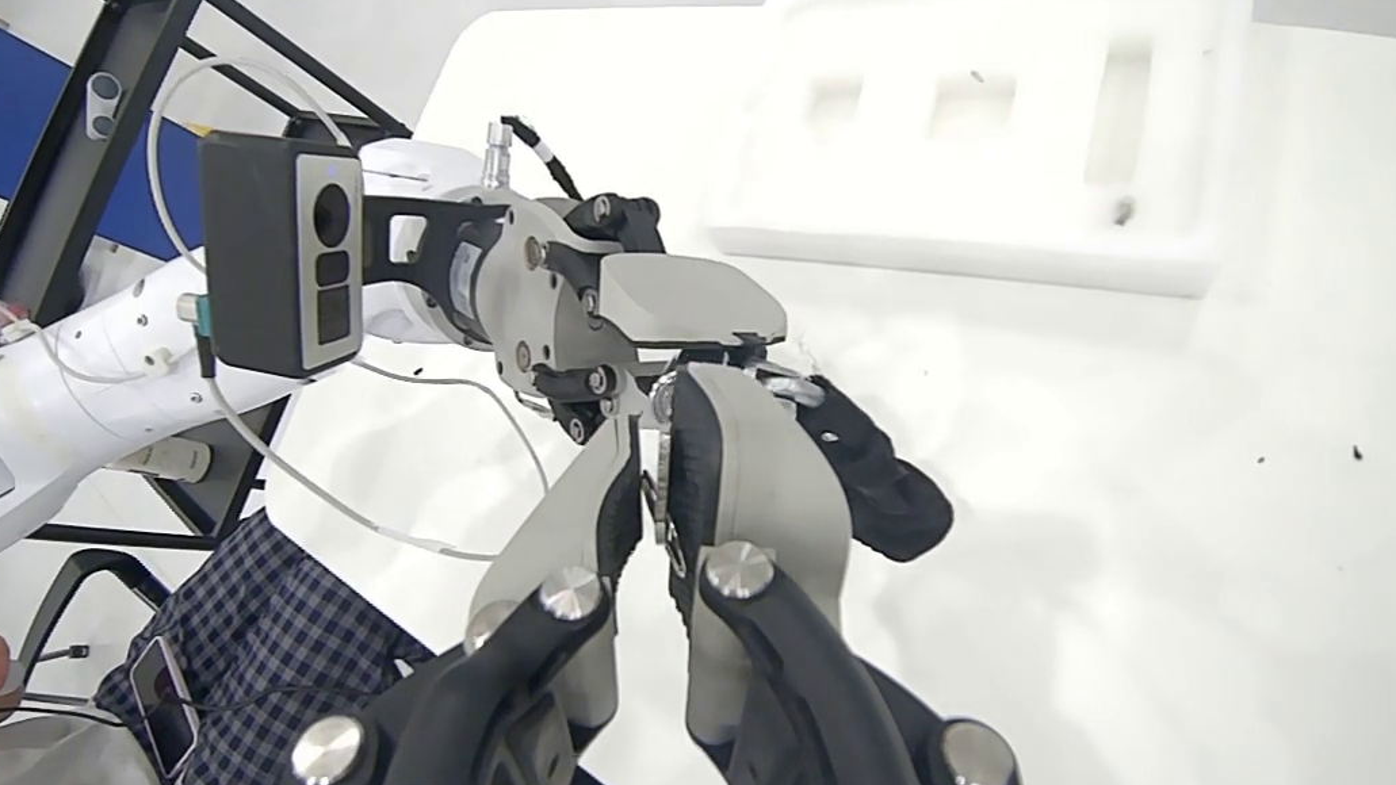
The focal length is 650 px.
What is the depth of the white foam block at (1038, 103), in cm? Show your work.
Physical size ≈ 29.6 cm
Endpoints: (759, 77), (1234, 122)
Size in the image = sqrt((1234 - 759)^2 + (122 - 77)^2) = 477 px
Depth = focal length * physical size / size in the image = 650 * 29.6 / 477 = 40.3 cm
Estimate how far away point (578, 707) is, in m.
0.09
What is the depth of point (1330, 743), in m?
0.28
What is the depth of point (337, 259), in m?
0.20
